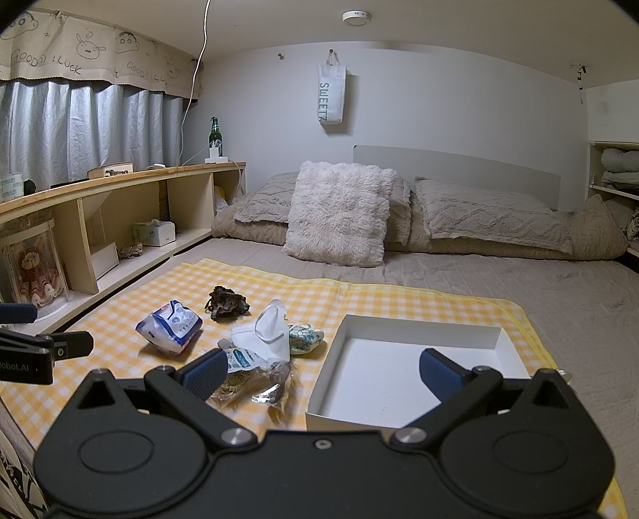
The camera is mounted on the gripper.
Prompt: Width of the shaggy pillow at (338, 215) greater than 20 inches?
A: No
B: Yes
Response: A

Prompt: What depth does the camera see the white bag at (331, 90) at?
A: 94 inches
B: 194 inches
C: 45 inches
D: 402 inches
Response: C

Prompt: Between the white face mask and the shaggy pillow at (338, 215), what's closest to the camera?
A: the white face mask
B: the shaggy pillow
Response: A

